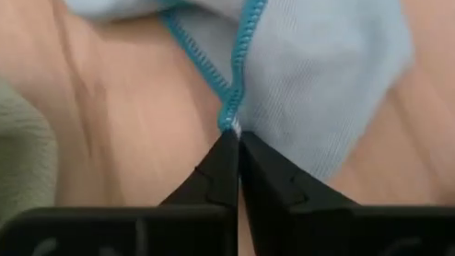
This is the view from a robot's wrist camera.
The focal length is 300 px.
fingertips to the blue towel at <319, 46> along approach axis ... 0.007 meters
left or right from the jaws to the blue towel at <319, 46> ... Right
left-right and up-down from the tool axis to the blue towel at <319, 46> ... 0.027 meters to the right and 0.036 meters up
